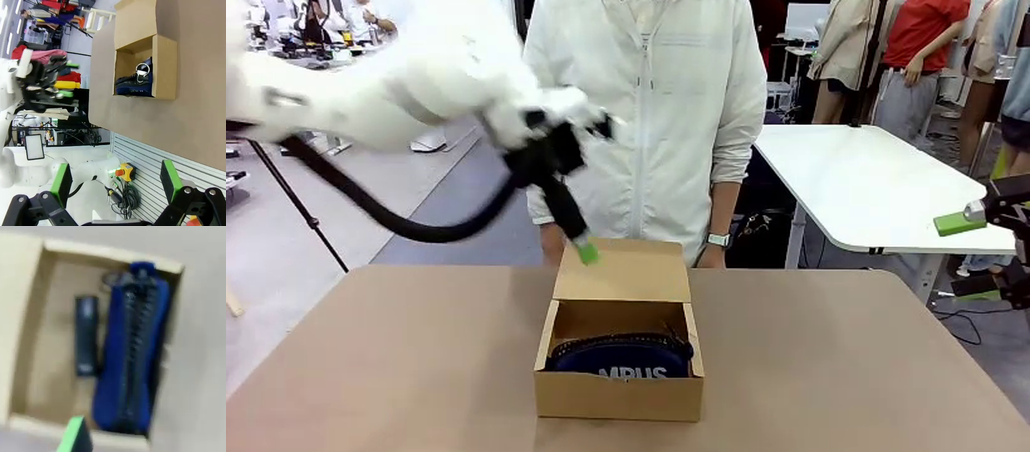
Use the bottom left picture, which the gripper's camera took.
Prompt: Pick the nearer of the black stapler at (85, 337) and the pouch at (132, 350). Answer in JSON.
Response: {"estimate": "pouch"}

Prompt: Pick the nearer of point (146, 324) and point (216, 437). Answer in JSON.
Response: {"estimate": "point (146, 324)"}

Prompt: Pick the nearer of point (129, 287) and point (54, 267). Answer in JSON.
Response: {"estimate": "point (129, 287)"}

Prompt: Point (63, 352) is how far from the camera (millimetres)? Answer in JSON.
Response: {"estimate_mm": 403}

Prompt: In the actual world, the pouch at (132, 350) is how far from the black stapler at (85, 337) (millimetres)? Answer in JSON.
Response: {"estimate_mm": 85}

